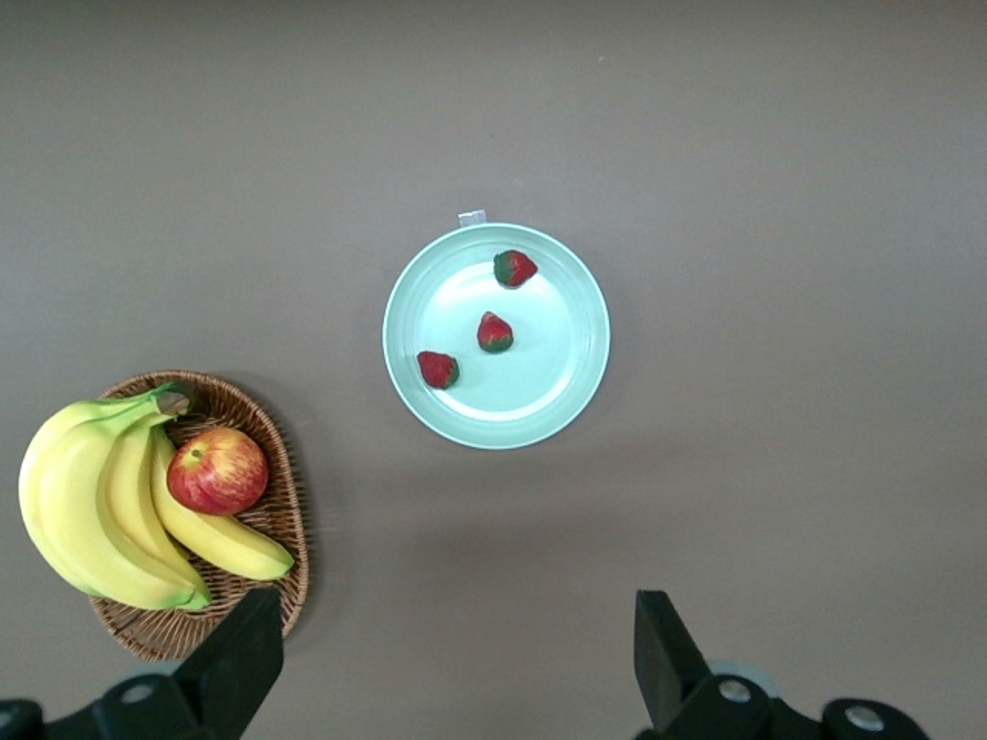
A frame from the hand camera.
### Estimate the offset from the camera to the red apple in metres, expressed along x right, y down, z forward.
[-0.230, 0.077, 0.488]

